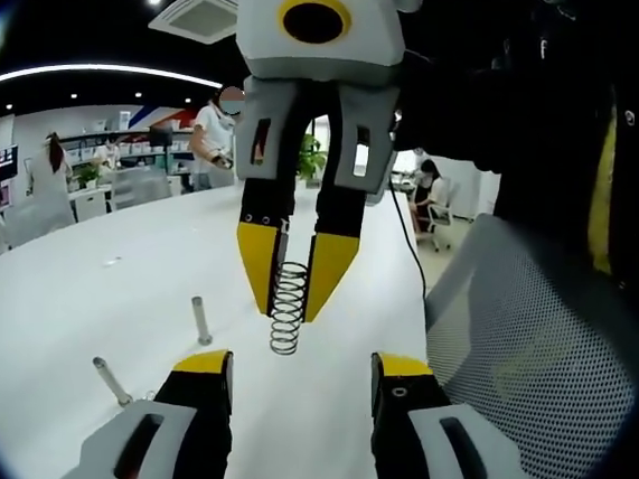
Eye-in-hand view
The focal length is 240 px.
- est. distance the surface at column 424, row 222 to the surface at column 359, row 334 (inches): 125
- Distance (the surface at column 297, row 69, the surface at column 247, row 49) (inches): 1
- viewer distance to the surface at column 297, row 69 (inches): 4
